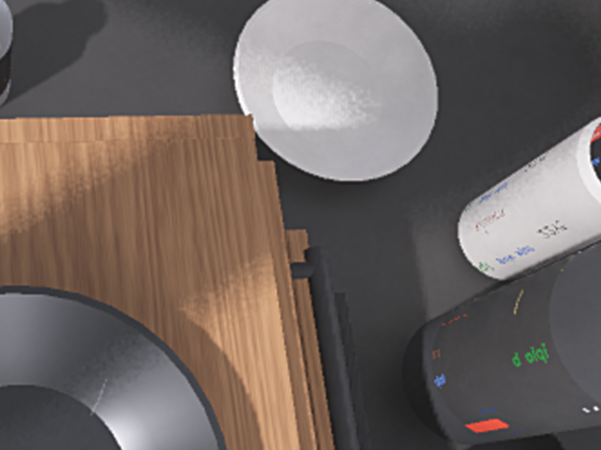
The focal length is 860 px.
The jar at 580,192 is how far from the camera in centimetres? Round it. Roughly 51 cm.
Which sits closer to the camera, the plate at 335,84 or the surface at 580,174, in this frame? The surface at 580,174.
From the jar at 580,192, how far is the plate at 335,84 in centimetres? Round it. Roughly 19 cm.
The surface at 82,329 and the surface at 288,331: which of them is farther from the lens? The surface at 288,331.
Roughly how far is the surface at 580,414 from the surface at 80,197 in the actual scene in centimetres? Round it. Roughly 28 cm.
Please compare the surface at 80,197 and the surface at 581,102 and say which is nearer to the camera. The surface at 80,197.
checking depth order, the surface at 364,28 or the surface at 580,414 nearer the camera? The surface at 580,414.
